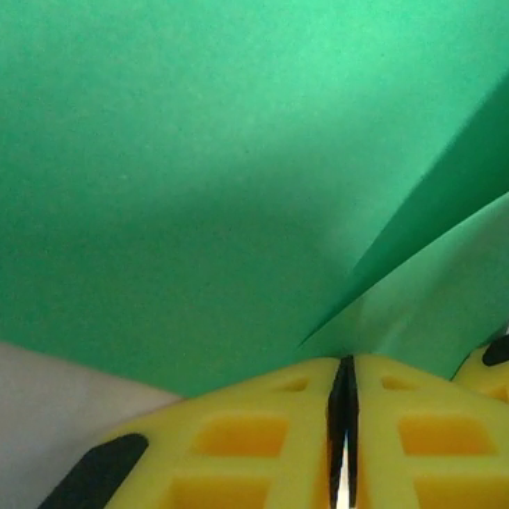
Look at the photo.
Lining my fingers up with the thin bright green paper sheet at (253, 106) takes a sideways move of 1cm to the left.
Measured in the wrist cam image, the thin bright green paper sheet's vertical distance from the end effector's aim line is 5cm up.
